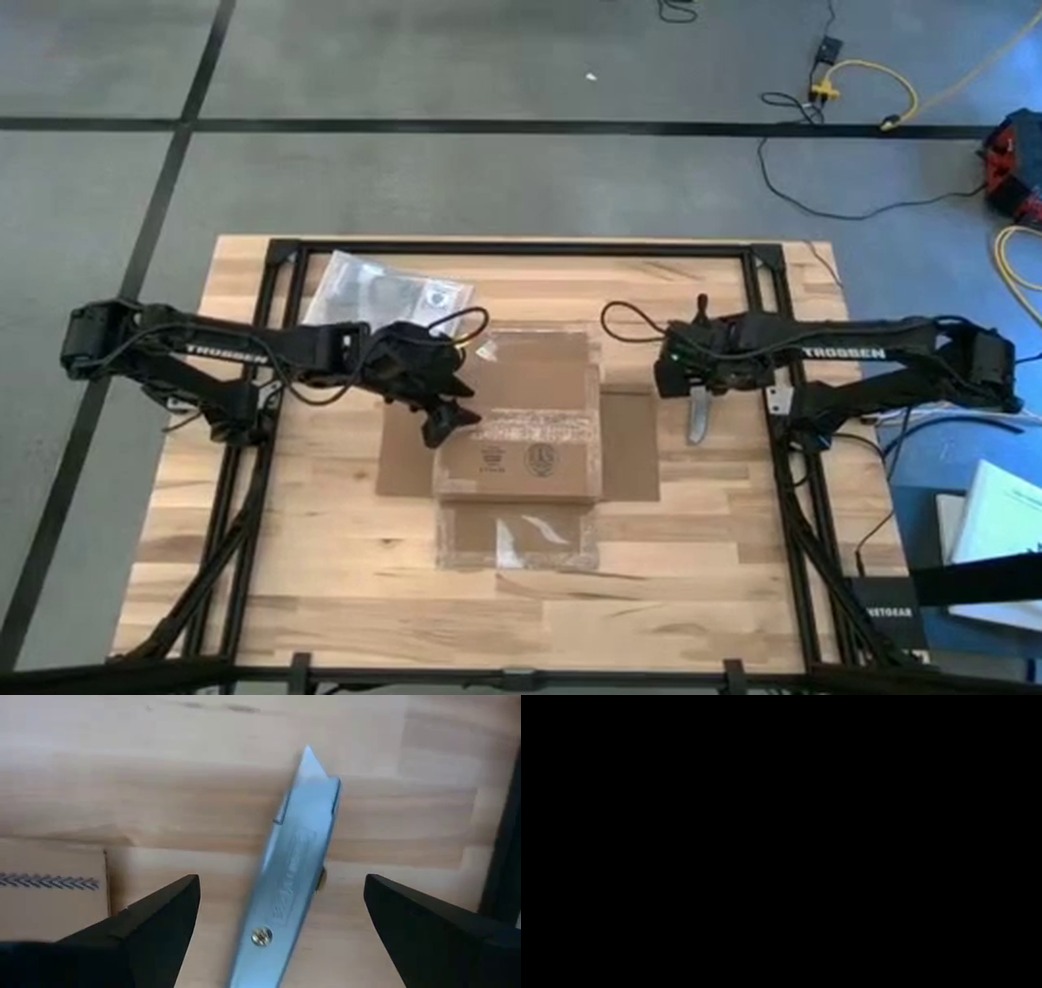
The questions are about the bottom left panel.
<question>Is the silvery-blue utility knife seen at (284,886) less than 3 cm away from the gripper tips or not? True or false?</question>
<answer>True.</answer>
